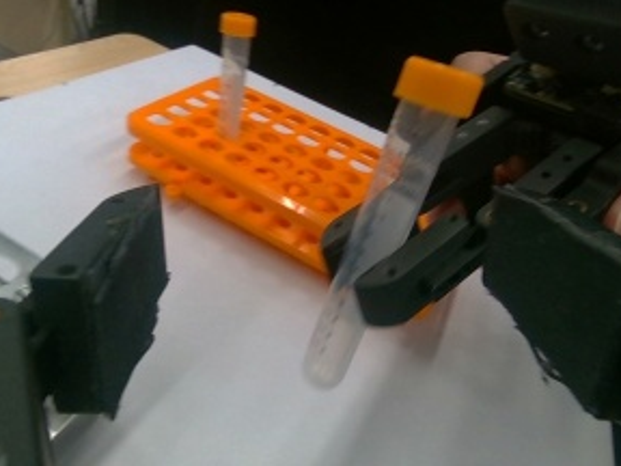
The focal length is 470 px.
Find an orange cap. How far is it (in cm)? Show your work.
Position in the image: (434, 85)
Opposite edges: (400, 74), (475, 99)
Size in pixels = sqrt((475 - 400)^2 + (99 - 74)^2) = 79 px
True size: about 2.0 cm
Depth = focal length * true size / size in pixels = 470 * 2.0 / 79 = 11.9 cm
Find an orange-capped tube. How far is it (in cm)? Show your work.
Position in the image: (238, 22)
Opposite edges: (238, 14), (238, 134)
Size in pixels = 134 - 14 = 120 px
True size: about 8.0 cm
Depth = focal length * true size / size in pixels = 470 * 8.0 / 120 = 31.3 cm
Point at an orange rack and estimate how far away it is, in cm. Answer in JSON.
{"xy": [277, 180], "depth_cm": 30.9}
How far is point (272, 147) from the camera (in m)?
0.339
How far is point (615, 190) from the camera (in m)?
0.140
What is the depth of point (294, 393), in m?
0.245
